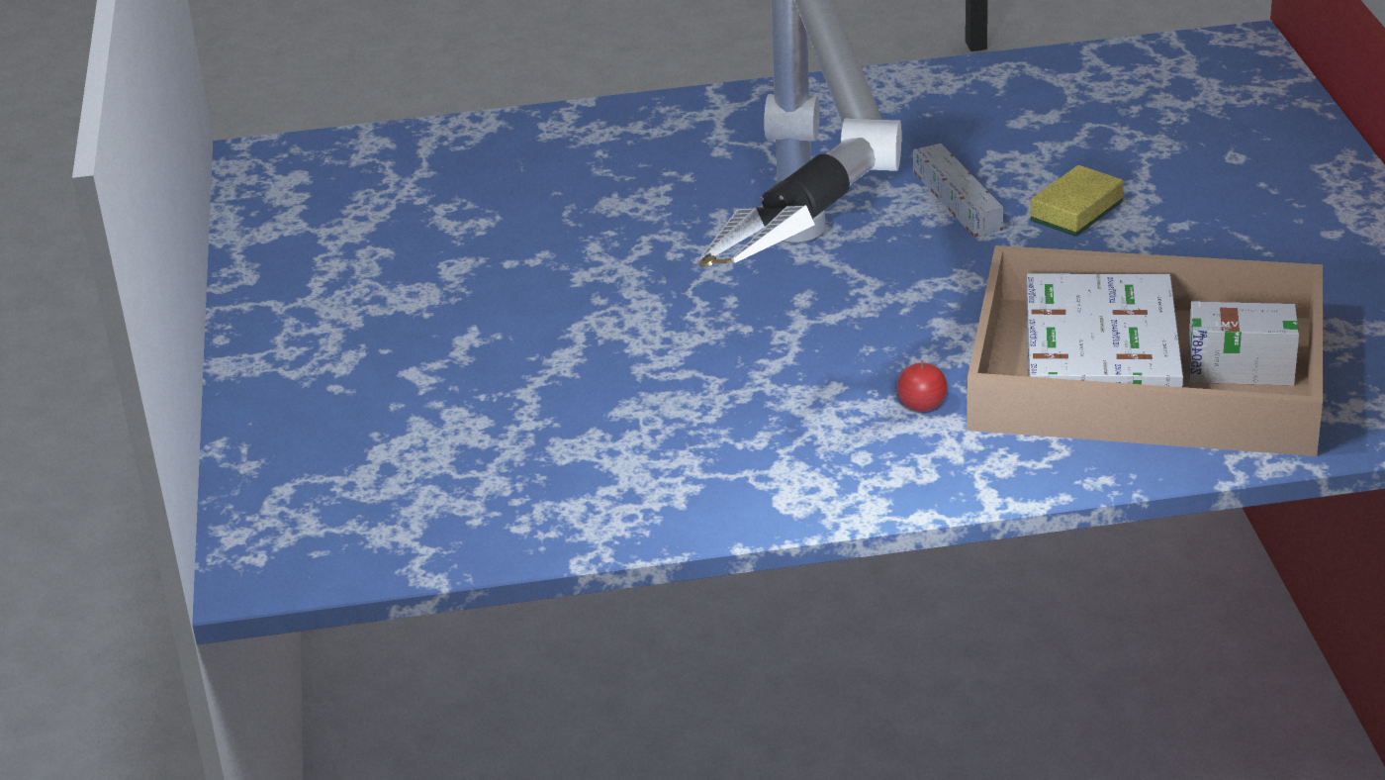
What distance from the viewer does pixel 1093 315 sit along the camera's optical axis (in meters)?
2.982

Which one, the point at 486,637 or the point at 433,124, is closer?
the point at 433,124

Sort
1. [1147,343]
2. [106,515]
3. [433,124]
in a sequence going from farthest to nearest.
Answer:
[106,515] > [433,124] > [1147,343]

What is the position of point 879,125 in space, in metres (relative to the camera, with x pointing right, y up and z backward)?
(0.217, 0.306, -2.862)

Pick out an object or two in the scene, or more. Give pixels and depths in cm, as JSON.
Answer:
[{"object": "sponge", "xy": [1076, 200], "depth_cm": 327.1}]

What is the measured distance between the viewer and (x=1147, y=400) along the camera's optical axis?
2833 mm

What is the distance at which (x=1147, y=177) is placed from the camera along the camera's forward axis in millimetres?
3380

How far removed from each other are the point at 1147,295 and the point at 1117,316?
0.061m

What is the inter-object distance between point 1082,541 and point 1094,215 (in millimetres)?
1019

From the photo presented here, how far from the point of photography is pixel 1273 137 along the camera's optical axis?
3.454m

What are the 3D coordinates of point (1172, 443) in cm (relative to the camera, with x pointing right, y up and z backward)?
(55.5, -6.2, -285.9)

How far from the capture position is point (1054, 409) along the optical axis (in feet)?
9.405

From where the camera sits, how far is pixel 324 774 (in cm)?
379.1

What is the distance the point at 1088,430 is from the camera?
2873mm

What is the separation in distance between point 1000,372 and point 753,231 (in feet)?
1.287

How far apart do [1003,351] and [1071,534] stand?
3.975ft

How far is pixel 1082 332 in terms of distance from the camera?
2.953m

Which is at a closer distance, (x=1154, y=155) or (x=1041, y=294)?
(x=1041, y=294)
